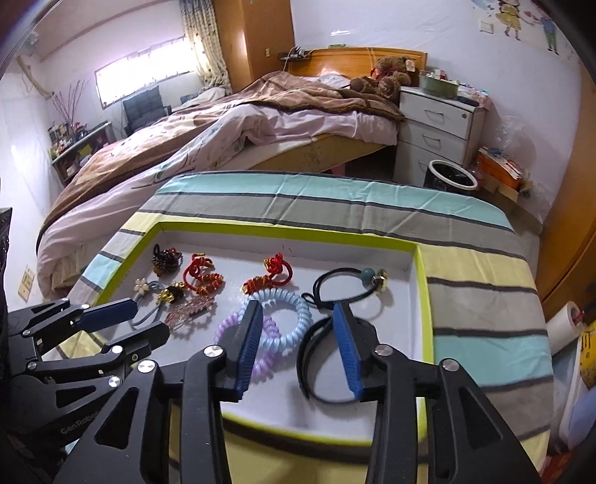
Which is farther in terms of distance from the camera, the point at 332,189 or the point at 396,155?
the point at 396,155

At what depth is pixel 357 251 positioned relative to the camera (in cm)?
19.4

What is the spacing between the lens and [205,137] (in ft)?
1.952

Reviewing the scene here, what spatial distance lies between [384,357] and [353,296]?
109 millimetres

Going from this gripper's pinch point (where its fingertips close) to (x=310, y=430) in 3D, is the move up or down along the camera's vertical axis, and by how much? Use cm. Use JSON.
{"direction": "down", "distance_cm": 7.8}

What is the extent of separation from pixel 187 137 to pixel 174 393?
3.077ft

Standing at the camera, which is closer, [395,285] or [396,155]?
[395,285]

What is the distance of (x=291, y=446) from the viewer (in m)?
0.107

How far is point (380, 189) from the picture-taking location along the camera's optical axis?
0.283 m

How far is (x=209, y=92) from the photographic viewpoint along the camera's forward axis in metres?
2.001

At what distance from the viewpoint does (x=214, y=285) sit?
0.636ft

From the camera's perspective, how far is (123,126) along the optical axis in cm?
172.3

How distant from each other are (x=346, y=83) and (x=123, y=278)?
165.3cm

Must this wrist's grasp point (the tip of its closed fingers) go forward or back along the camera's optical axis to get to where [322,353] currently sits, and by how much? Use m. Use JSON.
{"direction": "forward", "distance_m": 0.022}

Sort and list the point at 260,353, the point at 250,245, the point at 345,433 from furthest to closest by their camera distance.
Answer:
the point at 250,245 → the point at 260,353 → the point at 345,433

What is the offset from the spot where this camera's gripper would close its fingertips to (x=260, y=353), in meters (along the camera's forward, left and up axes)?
(0.021, 0.027, -0.037)

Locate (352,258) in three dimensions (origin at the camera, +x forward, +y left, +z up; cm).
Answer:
(19.9, -5.0, -0.8)

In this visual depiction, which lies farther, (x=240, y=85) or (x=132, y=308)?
(x=240, y=85)

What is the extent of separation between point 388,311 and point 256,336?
0.371 feet

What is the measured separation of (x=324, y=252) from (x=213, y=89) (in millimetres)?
2747

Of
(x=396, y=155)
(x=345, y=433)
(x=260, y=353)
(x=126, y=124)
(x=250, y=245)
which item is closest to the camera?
(x=345, y=433)

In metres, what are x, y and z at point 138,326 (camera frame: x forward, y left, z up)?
(0.172, 0.150, -0.073)

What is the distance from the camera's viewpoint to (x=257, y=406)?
126 millimetres

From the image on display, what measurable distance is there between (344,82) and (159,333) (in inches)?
66.72

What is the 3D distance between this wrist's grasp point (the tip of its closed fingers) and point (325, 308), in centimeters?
5.1

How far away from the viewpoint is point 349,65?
1336 millimetres

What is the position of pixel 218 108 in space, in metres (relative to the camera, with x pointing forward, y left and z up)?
(1.351, 0.558, 1.019)
